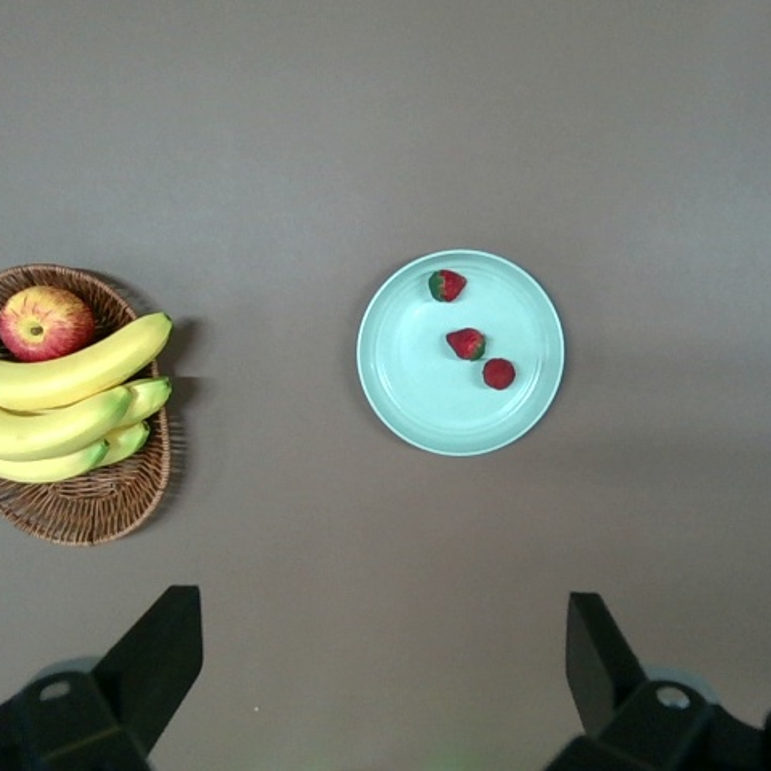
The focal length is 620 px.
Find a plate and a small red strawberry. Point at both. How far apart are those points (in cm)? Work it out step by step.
Plate: at (428, 394), depth ≈ 62.6 cm
Small red strawberry: at (468, 341), depth ≈ 59.3 cm
Offset in the image plane ≈ 6.3 cm
Depth offset = 62.6 − 59.3 = 3.3 cm
Total distance = √(offset in the image plane² + depth offset²) = √(6.3² + 3.3²) = 7.1 cm
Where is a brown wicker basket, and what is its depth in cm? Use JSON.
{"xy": [103, 505], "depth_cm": 64.2}
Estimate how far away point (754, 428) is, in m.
0.636
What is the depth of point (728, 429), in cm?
63.6
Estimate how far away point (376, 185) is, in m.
0.598
